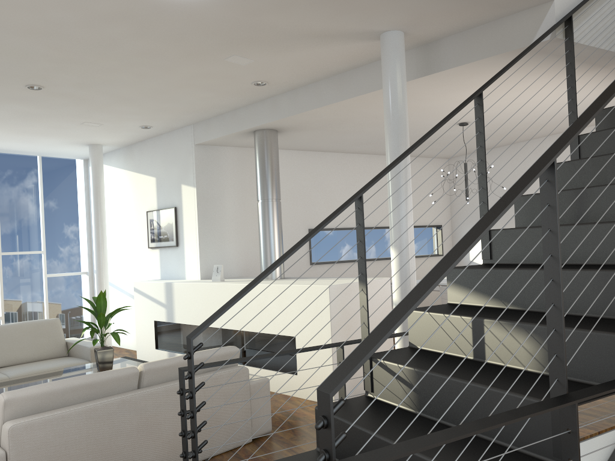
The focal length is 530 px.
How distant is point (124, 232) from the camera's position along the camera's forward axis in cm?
636

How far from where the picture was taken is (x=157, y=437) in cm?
267

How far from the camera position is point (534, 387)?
1613mm

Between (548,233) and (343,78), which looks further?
(343,78)

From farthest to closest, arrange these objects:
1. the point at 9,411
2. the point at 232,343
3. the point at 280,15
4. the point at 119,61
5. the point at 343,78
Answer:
the point at 232,343
the point at 343,78
the point at 119,61
the point at 280,15
the point at 9,411

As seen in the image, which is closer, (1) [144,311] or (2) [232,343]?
(2) [232,343]

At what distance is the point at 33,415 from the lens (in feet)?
7.59

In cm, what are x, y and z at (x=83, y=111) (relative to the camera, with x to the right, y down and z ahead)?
(-197, -117, 468)

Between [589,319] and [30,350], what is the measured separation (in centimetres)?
452

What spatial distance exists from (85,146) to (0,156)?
3.53 ft

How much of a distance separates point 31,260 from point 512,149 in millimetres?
5908

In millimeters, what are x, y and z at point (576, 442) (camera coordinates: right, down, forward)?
(674, 495, 1331)

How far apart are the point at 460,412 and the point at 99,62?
311 cm

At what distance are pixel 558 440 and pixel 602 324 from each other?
0.46 metres

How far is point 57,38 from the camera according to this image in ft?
10.2

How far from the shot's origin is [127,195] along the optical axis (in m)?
6.28

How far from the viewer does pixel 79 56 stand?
3.39 meters

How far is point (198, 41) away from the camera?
323 cm

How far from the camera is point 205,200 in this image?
5.37 m

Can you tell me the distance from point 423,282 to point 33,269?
253 inches

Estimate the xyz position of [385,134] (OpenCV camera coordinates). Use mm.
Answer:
(481, -674, 3268)

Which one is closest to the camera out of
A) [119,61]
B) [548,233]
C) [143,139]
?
[548,233]

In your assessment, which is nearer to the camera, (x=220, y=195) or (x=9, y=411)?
(x=9, y=411)
